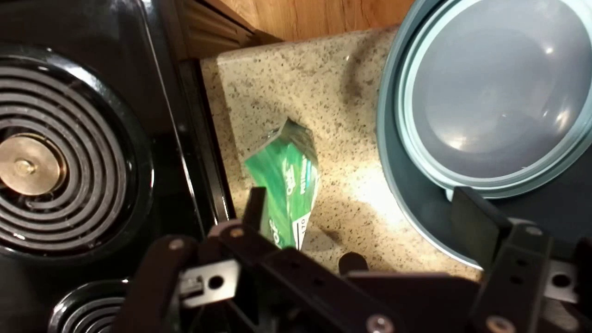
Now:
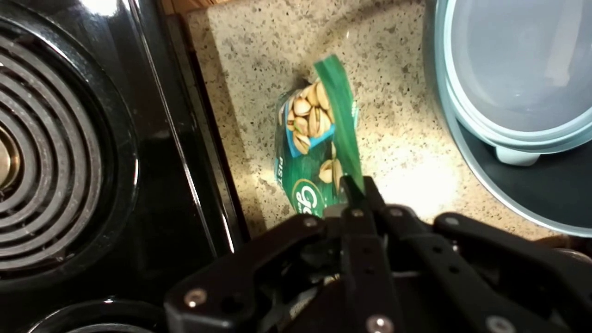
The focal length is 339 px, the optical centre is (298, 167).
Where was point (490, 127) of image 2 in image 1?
[443, 173]
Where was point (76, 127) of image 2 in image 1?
[109, 151]
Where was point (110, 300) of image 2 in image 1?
[126, 280]
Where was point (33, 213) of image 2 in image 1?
[73, 211]
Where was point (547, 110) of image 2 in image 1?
[499, 160]
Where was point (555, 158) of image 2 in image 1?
[500, 202]
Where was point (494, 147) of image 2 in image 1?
[443, 188]
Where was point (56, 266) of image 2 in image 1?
[88, 251]
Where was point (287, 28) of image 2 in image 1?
[282, 76]
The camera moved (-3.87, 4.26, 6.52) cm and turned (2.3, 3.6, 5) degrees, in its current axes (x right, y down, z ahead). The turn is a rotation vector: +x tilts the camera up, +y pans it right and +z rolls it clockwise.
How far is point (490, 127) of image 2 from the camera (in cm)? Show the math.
In image 1: (443, 173)
Lens distortion: small
Without the rotation = (443, 173) rotated by (-2.3, -3.6, -5) degrees = (419, 175)
Shift in x = 419 − 490 = -71 px
Pixels from centre = 419 − 298 = 121 px
Depth = (focal length × move right − pixels from centre × move ahead) ÷ shift = (339 × (-3.87) − 121 × 6.52) ÷ (-71) = (-1311.93 − 788.92) ÷ (-71) = -2100.85 ÷ (-71) = 29.6 cm
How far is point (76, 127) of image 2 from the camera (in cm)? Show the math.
In image 1: (109, 151)
Lens distortion: small
Without the rotation = (109, 151) rotated by (-2.3, -3.6, -5) degrees = (80, 182)
Shift in y = 182 − 127 = 55 px
Pixels from centre = 182 − 167 = 15 px
Depth = (focal length × move down − pixels from centre × move ahead) ÷ shift = (339 × 4.26 − 15 × 6.52) ÷ 55 = (1444.14 − 97.8) ÷ 55 = 1346.34 ÷ 55 = 24.5 cm
